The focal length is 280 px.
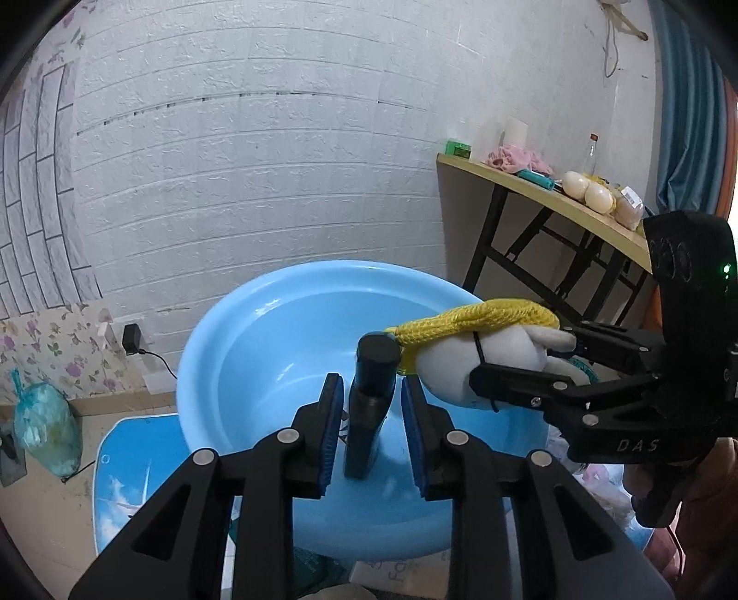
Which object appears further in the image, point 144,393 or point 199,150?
point 144,393

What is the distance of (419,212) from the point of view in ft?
2.449

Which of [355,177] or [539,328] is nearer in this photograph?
[539,328]

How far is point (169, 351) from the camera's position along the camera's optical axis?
2.090ft

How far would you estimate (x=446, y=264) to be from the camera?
0.914m

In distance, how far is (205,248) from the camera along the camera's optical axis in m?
0.547

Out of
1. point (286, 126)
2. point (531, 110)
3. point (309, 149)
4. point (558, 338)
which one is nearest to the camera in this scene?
point (558, 338)

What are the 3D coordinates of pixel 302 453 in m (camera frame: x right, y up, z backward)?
(-0.020, -0.042, -0.074)

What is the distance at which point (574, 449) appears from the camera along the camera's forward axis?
79 mm

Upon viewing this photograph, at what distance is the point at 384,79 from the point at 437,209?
0.398 metres

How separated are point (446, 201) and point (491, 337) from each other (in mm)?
721

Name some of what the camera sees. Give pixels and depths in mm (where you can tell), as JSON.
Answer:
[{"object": "wooden side table", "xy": [554, 208], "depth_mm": 411}, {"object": "toy", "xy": [475, 351], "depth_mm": 138}, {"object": "green bag", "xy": [42, 429]}, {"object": "large light-blue basin", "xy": [286, 351], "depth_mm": 257}]

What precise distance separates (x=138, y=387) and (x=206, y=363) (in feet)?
2.658

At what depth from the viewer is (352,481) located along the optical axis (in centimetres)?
18.8

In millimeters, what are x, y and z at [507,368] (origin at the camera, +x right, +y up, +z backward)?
(68, -30, -127)

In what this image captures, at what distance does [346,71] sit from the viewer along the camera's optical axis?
17.32 inches

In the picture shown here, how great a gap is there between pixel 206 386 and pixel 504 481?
16.8 centimetres

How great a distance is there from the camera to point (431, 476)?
2.63 inches
